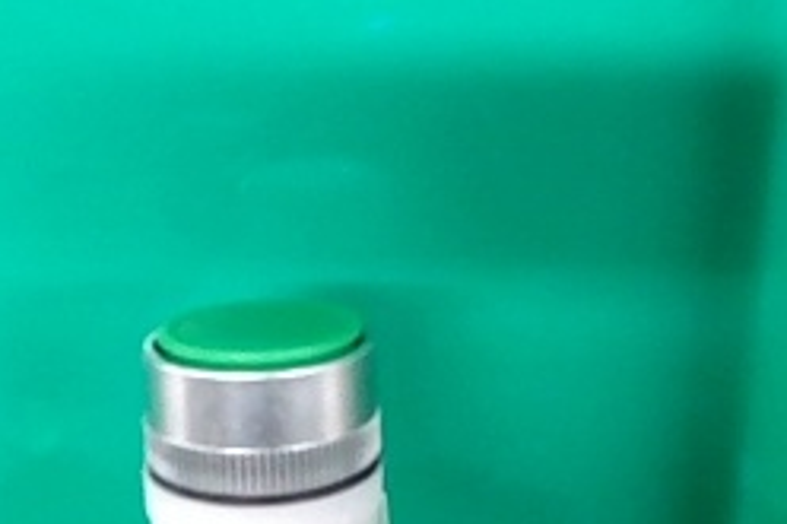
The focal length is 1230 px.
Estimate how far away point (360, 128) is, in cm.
17.5
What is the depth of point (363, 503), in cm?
14.5
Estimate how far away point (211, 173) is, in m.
0.177
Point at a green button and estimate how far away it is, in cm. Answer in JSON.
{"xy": [239, 338], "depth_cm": 14.4}
